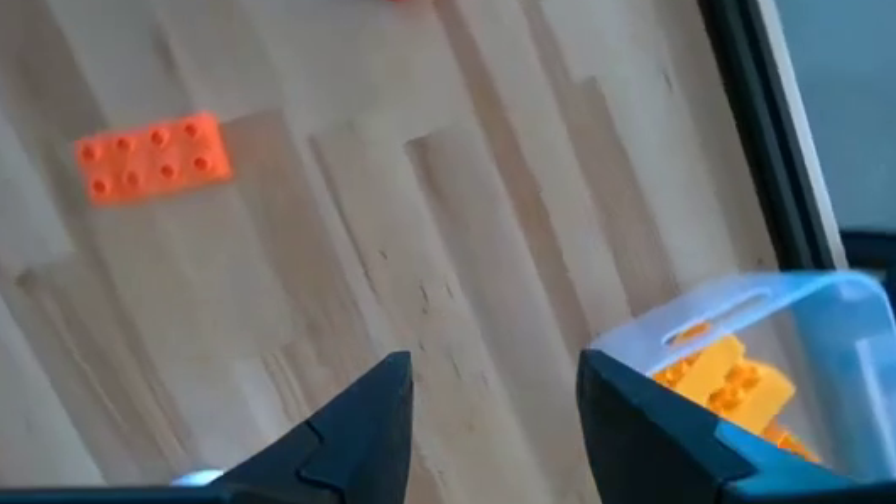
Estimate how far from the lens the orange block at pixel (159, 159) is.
26.2 centimetres

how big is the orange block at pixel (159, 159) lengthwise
6.5 centimetres

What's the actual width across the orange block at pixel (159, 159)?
3.3 centimetres

